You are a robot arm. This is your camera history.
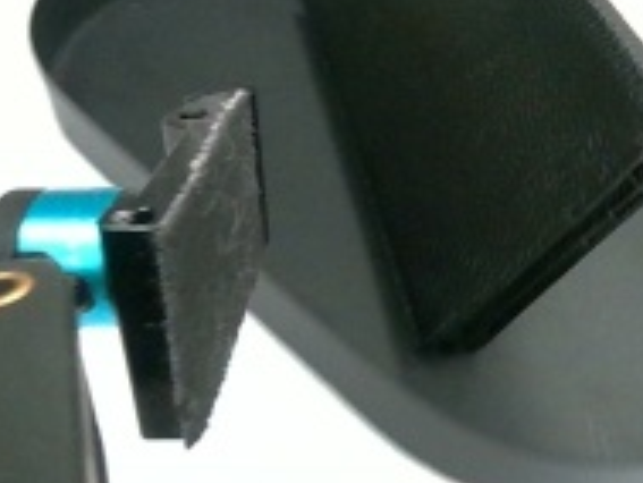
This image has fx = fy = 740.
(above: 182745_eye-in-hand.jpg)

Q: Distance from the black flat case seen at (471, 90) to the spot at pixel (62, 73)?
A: 16.6 centimeters
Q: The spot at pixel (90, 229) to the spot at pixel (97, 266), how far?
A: 0.5 centimeters
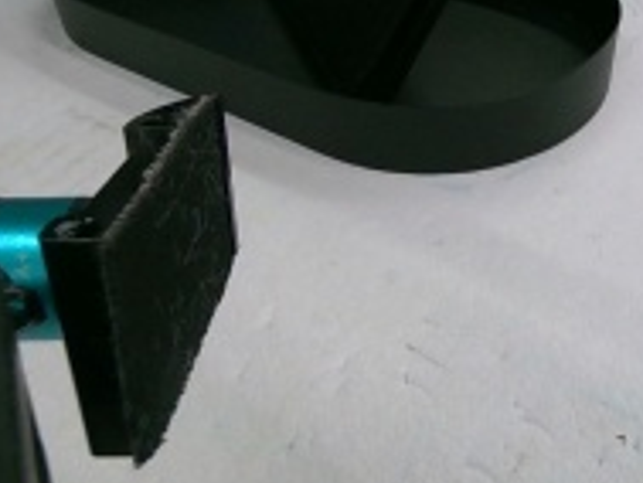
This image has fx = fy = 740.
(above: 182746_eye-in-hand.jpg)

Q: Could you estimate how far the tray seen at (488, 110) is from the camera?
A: 24.6 centimeters
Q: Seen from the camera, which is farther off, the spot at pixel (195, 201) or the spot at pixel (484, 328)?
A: the spot at pixel (484, 328)
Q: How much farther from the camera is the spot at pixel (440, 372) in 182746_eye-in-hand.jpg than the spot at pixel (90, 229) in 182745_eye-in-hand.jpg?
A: 11.5 centimeters
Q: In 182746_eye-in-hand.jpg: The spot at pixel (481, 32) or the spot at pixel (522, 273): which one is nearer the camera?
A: the spot at pixel (522, 273)
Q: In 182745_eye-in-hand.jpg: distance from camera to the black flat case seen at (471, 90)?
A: 20.7 centimeters
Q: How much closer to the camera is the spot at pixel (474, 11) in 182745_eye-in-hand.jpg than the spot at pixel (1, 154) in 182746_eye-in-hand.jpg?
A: 9.3 centimeters
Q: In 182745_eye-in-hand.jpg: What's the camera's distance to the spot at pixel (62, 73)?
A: 29.2 centimeters
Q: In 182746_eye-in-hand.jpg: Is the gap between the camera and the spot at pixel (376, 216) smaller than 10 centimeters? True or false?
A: false
